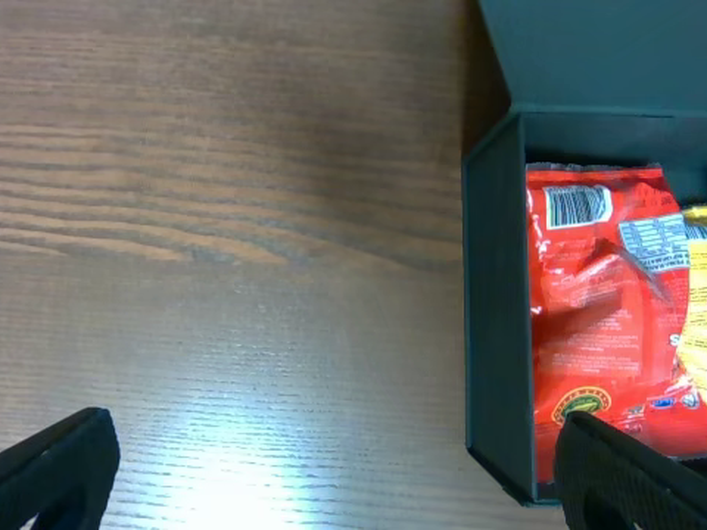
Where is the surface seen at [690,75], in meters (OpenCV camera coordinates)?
(0.170, -0.096, 0.248)

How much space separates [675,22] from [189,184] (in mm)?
291

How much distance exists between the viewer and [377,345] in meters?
0.292

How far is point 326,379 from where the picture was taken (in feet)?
0.944

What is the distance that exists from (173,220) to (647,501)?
0.273 metres

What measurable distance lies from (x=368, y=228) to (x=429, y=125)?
0.252ft

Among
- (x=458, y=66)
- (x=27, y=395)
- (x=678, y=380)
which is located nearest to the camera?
(x=678, y=380)

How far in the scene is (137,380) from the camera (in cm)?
27.8

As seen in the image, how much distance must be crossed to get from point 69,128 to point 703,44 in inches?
14.32

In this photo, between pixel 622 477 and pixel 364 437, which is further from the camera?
pixel 364 437

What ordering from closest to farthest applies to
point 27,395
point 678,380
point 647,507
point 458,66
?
point 647,507
point 678,380
point 27,395
point 458,66

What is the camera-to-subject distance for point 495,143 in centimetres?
25.7

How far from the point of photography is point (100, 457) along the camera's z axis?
0.088 metres

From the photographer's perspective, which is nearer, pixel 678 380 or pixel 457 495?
pixel 678 380

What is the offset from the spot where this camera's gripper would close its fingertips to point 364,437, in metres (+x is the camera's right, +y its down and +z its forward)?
(0.012, 0.070, 0.192)

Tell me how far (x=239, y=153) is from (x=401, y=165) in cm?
10.1

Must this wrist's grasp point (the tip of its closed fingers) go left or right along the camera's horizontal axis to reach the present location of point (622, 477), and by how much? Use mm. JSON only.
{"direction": "right", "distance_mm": 47}

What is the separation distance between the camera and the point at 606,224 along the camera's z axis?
0.248 m

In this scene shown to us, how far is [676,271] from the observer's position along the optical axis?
0.815 feet

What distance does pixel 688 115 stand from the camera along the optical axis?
0.236 metres

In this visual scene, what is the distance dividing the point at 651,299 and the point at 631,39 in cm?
13.9

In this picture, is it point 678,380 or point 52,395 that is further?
point 52,395

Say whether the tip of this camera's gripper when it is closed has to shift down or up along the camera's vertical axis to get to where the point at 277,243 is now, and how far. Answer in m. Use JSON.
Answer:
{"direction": "up", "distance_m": 0.047}

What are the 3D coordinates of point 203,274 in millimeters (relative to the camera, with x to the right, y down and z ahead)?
(-91, 6, 287)

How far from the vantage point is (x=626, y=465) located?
74 mm

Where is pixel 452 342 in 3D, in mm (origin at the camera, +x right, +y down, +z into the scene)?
(60, 47, 296)

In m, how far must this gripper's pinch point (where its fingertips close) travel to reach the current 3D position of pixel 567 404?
0.184
